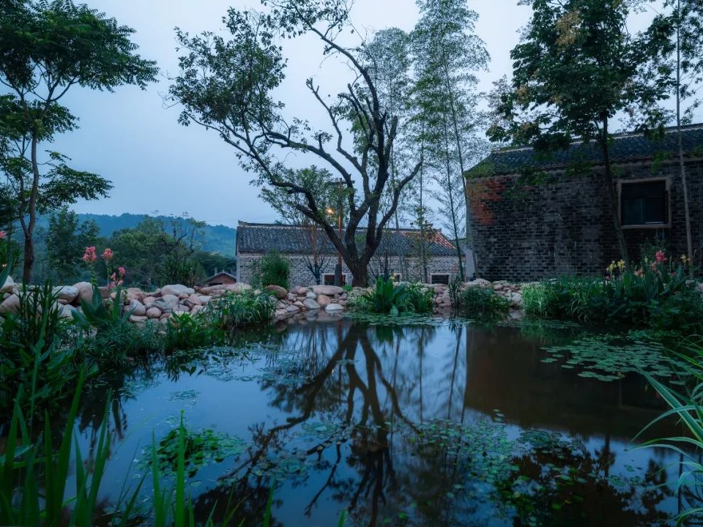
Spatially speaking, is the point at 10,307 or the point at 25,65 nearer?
the point at 10,307

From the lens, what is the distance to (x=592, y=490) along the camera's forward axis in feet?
5.44

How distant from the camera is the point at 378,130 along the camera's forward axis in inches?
369

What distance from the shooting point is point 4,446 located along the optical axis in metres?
2.10

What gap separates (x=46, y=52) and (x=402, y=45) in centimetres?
898

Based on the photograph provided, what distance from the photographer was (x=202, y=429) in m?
2.26

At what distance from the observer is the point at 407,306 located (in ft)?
24.9

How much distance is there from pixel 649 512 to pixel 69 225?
18.3m

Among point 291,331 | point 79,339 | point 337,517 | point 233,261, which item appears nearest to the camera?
point 337,517

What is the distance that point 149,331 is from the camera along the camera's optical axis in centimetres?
406

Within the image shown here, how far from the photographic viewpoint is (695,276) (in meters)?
10.1

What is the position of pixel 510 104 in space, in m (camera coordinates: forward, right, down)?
(9.86, 3.88, -3.88)

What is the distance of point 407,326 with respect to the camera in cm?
605

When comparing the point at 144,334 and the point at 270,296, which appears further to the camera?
the point at 270,296

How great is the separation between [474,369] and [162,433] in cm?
255

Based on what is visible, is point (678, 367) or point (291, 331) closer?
point (678, 367)

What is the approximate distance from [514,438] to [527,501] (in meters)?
0.60

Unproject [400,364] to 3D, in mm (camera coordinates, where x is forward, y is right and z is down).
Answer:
(3868, 471, 959)

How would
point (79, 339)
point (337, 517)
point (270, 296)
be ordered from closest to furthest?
point (337, 517) → point (79, 339) → point (270, 296)

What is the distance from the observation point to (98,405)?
2681mm

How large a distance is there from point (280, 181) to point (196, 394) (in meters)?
7.53

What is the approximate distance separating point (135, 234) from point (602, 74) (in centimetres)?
2104

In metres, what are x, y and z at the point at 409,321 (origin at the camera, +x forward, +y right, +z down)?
(6.44, 0.92, 0.92)
